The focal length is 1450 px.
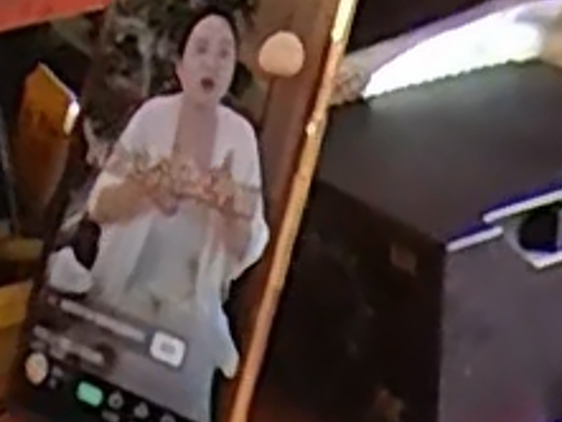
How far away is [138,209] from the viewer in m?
0.39

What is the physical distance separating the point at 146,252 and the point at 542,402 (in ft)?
0.49

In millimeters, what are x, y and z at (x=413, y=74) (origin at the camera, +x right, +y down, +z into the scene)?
(48, -50, 541)

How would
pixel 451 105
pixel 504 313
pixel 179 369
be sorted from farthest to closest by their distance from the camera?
pixel 451 105 → pixel 504 313 → pixel 179 369

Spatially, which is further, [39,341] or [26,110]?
[26,110]

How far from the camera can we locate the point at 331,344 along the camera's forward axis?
46.9 cm

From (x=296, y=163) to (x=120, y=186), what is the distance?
5.7 centimetres

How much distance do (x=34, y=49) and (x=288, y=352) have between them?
6.38 inches

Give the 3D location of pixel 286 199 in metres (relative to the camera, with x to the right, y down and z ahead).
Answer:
(0.001, -0.003, 0.369)

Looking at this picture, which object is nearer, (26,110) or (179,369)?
(179,369)

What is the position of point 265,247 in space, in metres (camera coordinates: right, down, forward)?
(-0.004, 0.009, 0.370)

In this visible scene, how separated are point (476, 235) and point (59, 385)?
12.6cm

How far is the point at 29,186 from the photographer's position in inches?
23.74

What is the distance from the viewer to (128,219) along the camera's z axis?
1.291 feet

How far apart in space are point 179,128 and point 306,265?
0.306 ft

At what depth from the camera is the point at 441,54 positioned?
0.55 m

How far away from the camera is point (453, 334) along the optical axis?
1.404 feet

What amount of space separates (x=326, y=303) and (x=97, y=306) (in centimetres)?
9.7

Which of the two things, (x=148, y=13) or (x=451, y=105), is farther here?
(x=451, y=105)

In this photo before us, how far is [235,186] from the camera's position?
1.230ft

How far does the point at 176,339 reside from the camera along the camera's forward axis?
0.38m

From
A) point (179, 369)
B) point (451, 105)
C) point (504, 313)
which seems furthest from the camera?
point (451, 105)

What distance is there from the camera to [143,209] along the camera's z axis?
39.2 centimetres
